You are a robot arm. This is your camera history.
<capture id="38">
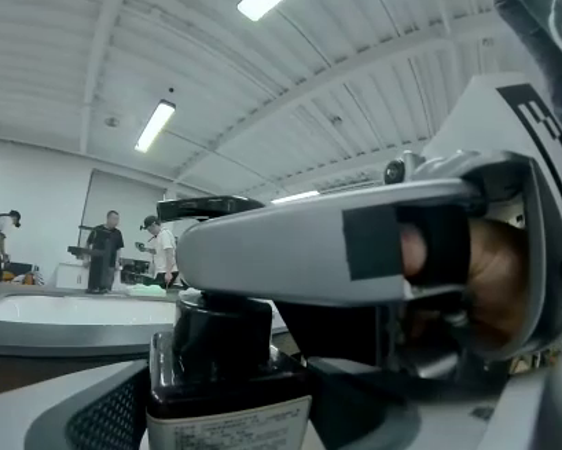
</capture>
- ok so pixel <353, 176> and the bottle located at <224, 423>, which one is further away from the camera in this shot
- Seen from the camera, of pixel <353, 176> and the bottle located at <224, 423> the further one is pixel <353, 176>.
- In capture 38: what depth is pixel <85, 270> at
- The picture puts pixel <85, 270> at a depth of 212 centimeters.
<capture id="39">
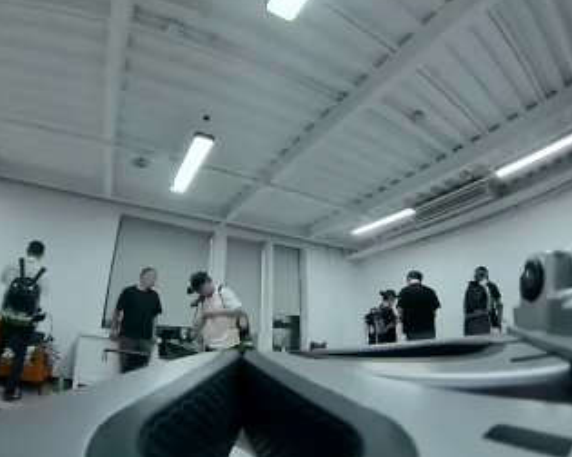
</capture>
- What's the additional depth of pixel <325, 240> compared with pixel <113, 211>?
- How much farther pixel <325, 240> is than pixel <113, 211> from the camera: 169 centimeters.
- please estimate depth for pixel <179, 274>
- Looking through the camera, pixel <179, 274> is about 398 centimeters away.
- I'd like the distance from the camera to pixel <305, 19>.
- The camera's distance to pixel <305, 19> comes out to 161 centimeters.
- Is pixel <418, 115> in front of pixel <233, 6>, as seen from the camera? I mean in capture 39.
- no
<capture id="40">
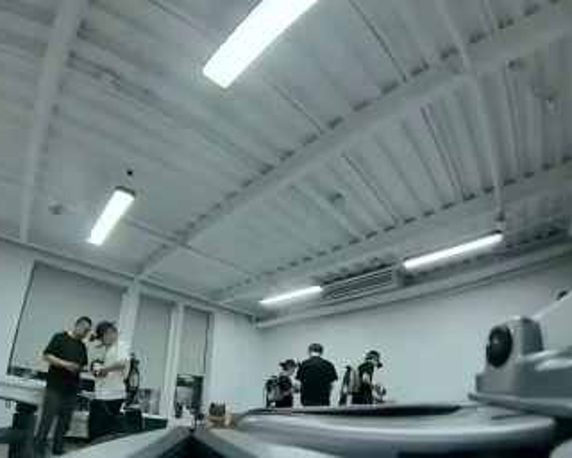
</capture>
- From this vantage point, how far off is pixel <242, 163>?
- In camera coordinates, pixel <242, 163> has a depth of 248 centimeters.
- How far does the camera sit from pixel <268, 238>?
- The scene depth at pixel <268, 238> is 357 centimeters.
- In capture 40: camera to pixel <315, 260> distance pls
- The camera is separated from pixel <315, 260> by 403 centimeters.
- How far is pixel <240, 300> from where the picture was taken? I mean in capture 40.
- The range from the camera to pixel <240, 300> is 481 centimeters.
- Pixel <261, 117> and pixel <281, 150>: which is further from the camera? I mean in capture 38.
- Ranking pixel <261, 117> and pixel <281, 150> by depth, the farther comes out as pixel <281, 150>.
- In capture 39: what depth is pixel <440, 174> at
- By my estimate, pixel <440, 174> is 327 centimeters from the camera.
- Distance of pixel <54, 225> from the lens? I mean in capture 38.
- Relative to the camera, pixel <54, 225> sits at a depth of 212 centimeters.
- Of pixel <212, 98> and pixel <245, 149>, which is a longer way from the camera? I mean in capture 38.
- Of the pair pixel <212, 98> and pixel <245, 149>, the one farther out is pixel <245, 149>.
